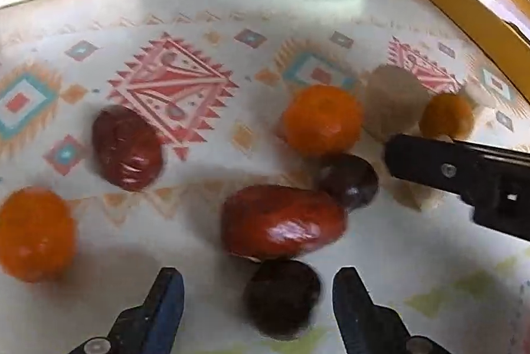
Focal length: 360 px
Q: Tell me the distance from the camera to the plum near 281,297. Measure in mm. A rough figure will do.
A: 112 mm.
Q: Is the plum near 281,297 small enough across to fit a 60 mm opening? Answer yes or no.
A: Yes.
